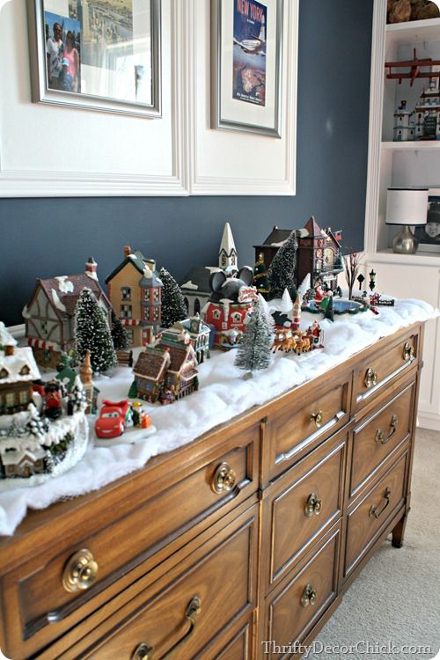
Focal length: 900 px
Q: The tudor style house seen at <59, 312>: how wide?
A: 0.6 feet.
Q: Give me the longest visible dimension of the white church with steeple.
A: 0.7 feet.
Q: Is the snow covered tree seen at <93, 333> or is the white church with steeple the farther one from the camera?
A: The white church with steeple.
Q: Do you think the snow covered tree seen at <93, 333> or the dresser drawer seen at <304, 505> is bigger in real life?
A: The dresser drawer.
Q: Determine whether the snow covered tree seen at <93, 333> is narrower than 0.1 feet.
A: No.
